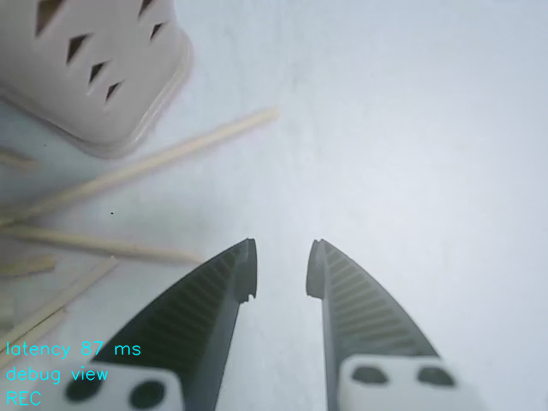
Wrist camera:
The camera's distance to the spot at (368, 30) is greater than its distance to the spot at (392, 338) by 0.12 m.
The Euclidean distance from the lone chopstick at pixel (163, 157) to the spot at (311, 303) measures 0.10 m.
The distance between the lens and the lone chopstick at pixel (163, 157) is 0.19 m.
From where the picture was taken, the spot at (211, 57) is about 0.19 m away.
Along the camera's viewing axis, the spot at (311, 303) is 0.19 m out.
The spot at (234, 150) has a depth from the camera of 0.19 m.
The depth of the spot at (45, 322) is 0.17 m.
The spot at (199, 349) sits 0.08 m from the camera.
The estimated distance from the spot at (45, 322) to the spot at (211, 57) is 0.15 m.
